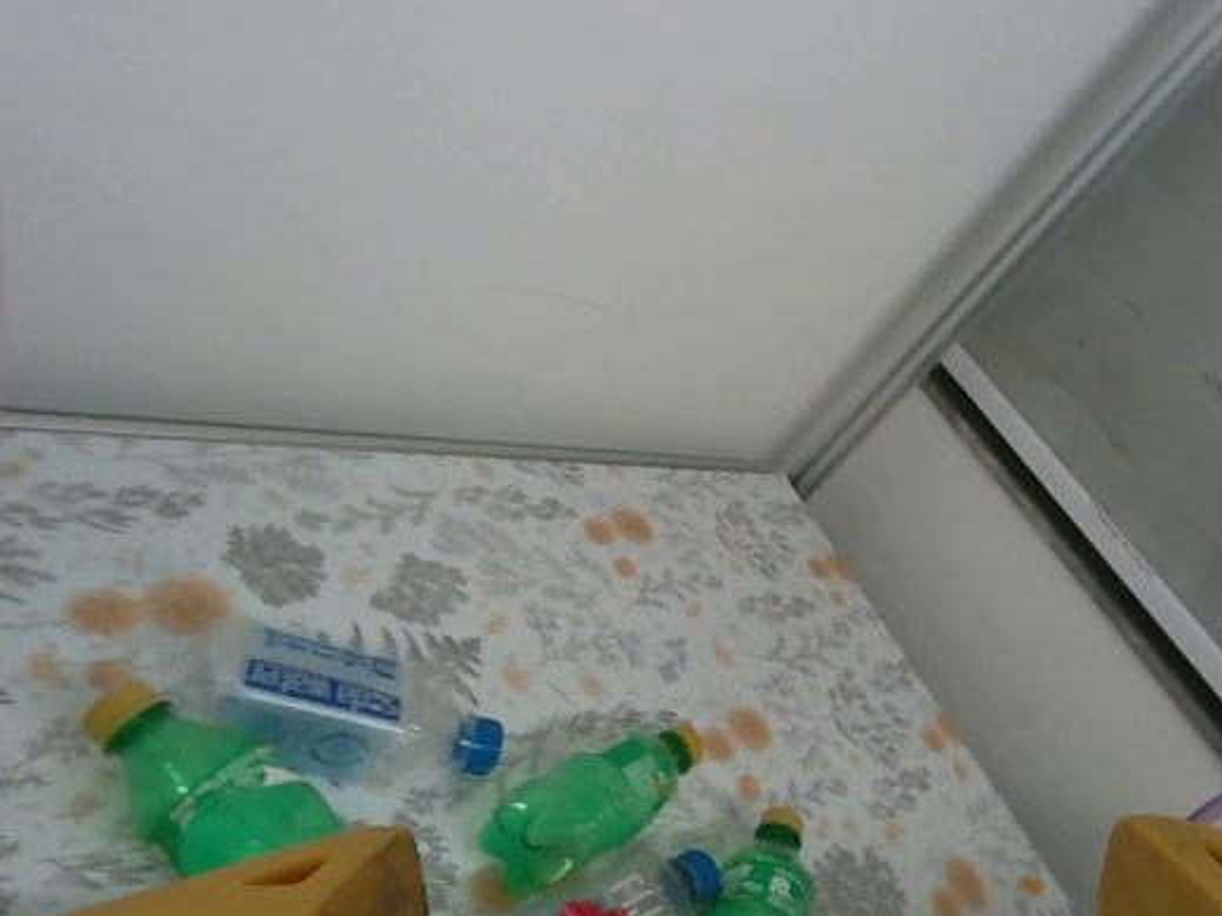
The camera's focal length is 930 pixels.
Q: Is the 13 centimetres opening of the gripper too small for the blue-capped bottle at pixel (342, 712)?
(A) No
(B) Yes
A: (A)
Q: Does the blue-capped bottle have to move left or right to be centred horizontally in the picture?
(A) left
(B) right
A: (B)
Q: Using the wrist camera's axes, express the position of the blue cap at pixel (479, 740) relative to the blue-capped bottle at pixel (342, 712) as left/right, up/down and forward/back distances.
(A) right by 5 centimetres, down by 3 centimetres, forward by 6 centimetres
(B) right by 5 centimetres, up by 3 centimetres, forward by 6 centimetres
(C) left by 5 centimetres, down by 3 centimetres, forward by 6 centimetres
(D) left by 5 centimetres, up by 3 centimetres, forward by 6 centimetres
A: (A)
